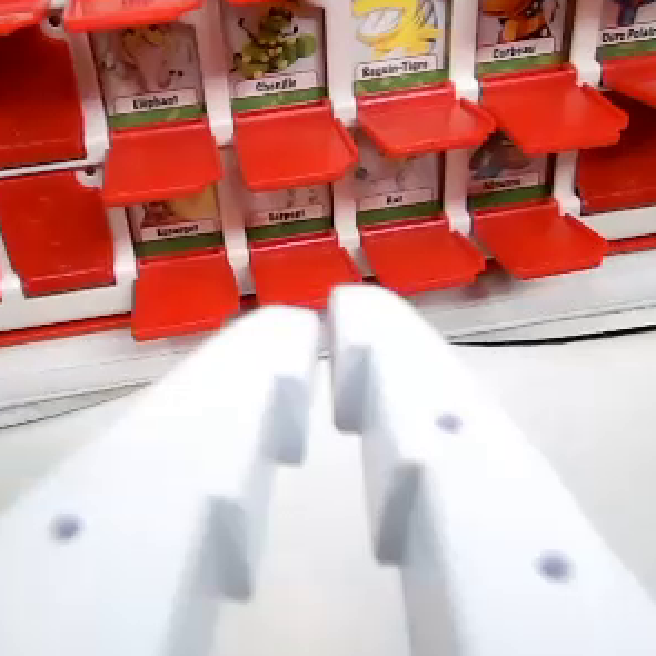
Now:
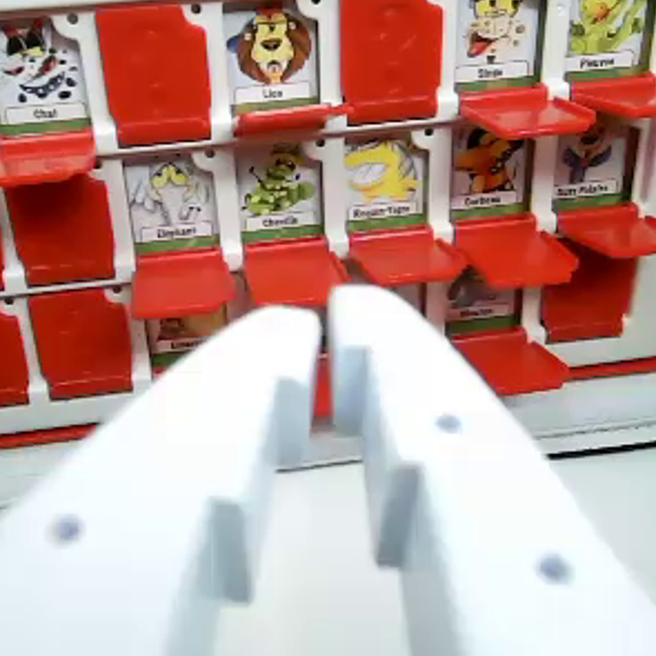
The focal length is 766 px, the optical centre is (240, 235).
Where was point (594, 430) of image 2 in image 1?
[630, 308]
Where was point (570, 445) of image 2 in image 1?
[602, 326]
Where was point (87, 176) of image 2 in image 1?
[44, 36]
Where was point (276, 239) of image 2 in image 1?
[272, 106]
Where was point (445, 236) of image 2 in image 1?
[470, 95]
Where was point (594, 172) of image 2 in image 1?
[647, 11]
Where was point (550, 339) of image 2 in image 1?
[585, 210]
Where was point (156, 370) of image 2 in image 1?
[144, 261]
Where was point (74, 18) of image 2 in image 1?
out of view
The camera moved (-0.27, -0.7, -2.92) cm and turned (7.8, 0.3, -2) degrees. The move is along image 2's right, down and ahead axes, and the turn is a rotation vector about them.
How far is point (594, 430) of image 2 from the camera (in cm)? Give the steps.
In image 1: (630, 308)
Lens distortion: small
Corrected for the turn = (630, 308) rotated by (-7.8, -0.3, 2) degrees = (630, 429)
Parallax in x = 630 − 594 = 36 px
Pixels from centre = 630 − 240 = 390 px
Depth = (focal length × move right − pixels from centre × move ahead) ÷ parallax = (766 × (-0.27) − 390 × (-2.92)) ÷ 36 = (-206.82 − (-1138.8)) ÷ 36 = 931.98 ÷ 36 = 25.9 cm
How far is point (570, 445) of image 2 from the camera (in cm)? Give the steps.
In image 1: (602, 326)
Lens distortion: small
Corrected for the turn = (602, 326) rotated by (-7.8, -0.3, 2) degrees = (602, 447)
Parallax in x = 602 − 570 = 32 px
Pixels from centre = 602 − 240 = 362 px
Depth = (focal length × move right − pixels from centre × move ahead) ÷ parallax = (766 × (-0.27) − 362 × (-2.92)) ÷ 32 = (-206.82 − (-1057.04)) ÷ 32 = 850.22 ÷ 32 = 26.6 cm
